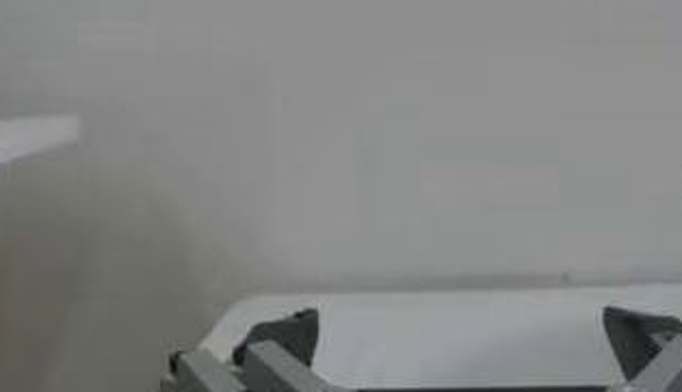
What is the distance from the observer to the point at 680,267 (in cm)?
67.8

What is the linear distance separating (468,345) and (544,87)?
25.2 cm

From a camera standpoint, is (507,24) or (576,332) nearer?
(576,332)

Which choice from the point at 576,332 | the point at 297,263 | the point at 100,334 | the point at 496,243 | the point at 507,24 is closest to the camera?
the point at 576,332

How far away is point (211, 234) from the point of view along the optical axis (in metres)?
0.787

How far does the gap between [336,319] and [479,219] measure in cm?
17.2

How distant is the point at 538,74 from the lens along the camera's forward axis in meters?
0.661

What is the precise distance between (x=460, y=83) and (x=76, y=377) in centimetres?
56.1

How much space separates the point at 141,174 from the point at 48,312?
0.209 meters

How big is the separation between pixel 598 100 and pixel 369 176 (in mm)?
239

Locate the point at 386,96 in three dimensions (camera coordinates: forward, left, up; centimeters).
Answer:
(70.2, -4.6, 9.9)

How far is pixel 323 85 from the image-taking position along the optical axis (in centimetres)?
71.4

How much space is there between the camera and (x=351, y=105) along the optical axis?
712mm

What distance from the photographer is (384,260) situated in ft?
2.455

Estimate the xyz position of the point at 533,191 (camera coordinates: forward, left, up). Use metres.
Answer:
(0.692, -0.192, 0.004)

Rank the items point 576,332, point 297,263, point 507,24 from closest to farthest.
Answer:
1. point 576,332
2. point 507,24
3. point 297,263

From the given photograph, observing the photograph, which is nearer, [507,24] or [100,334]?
[507,24]

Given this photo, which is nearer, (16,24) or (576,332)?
(576,332)

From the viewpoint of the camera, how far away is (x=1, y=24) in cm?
77.8

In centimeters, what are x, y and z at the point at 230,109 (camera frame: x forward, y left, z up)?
(74.4, 11.1, 8.9)

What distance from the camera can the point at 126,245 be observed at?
0.814m

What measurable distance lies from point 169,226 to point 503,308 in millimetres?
367

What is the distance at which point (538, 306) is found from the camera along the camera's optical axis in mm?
661
